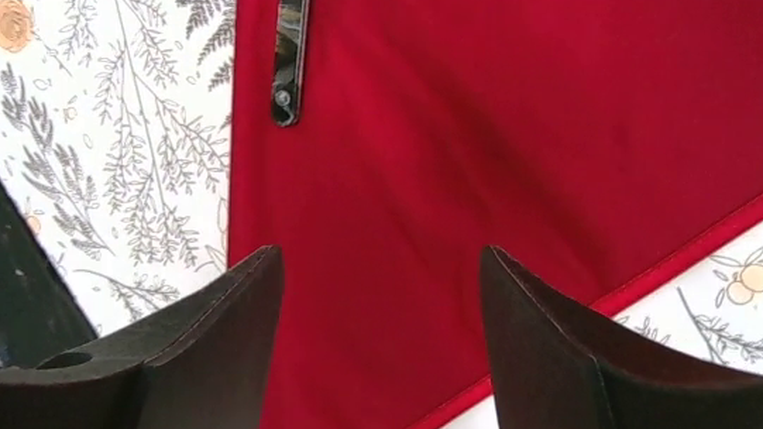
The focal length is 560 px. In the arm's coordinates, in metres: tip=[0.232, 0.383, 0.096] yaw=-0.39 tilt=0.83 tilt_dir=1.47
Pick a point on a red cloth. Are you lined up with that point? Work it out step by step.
Red cloth: pixel (573, 40)
Going straight down, the gripper lands at: (439, 220)
Offset right in the picture ≈ 0.049 m
Offset up in the picture ≈ 0.068 m
Picture right, in the arm's axes = (cos(yaw), sin(yaw)) = (cos(-0.39), sin(-0.39)) = (0.925, -0.380)
Picture up, in the arm's axes = (-sin(yaw), cos(yaw)) = (0.380, 0.925)
Move = offset right × picture right + offset up × picture up = 0.049 × (0.925, -0.380) + 0.068 × (0.380, 0.925) = (0.071, 0.044) m
Target = tip + move = (0.232, 0.383) + (0.071, 0.044) = (0.303, 0.427) m
Length of the move = √(0.071² + 0.044²) = 0.084 m
Lined up (within 0.02 m)? 0.084 ≥ 0.02, so no
